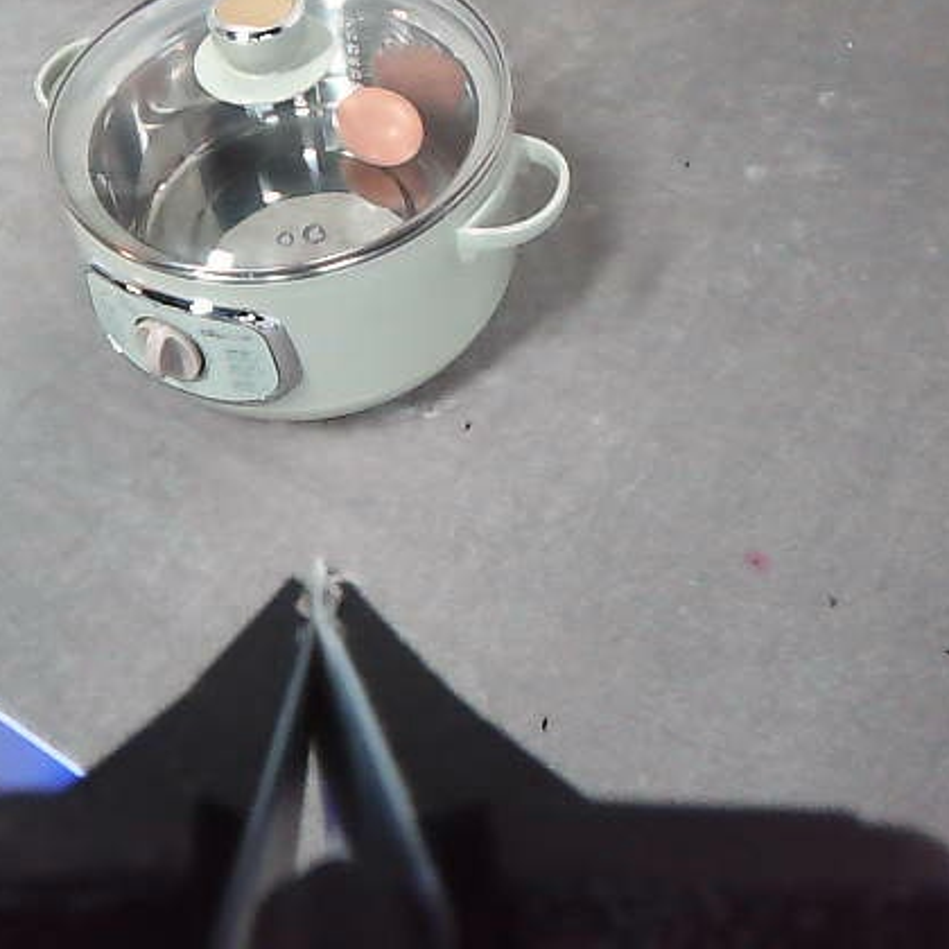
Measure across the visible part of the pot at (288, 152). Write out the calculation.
True size ≈ 24.6 cm
Edge pixels: (90, 298), (507, 67)
Apparent size = √((507 − 90)² + (298 − 67)²) = 477 px
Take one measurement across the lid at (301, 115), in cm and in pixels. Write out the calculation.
True size ≈ 23.9 cm
Edge pixels: (51, 143), (509, 92)
Apparent size = √((509 − 51)² + (143 − 92)²) = 461 px
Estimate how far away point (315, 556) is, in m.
0.523
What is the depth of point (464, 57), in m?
0.535
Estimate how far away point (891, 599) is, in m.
0.473
